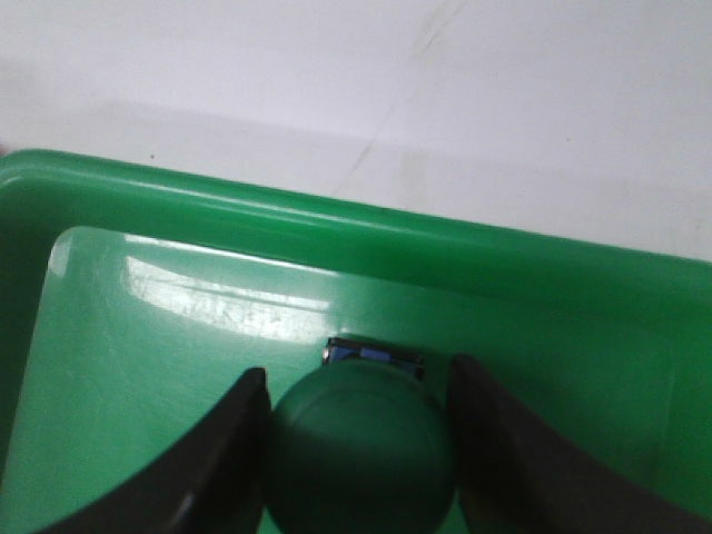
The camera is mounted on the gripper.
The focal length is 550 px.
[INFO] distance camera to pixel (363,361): 11.3 cm
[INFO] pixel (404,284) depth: 18.8 cm
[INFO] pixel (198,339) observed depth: 19.1 cm
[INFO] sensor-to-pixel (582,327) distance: 18.3 cm
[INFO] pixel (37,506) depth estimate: 19.0 cm
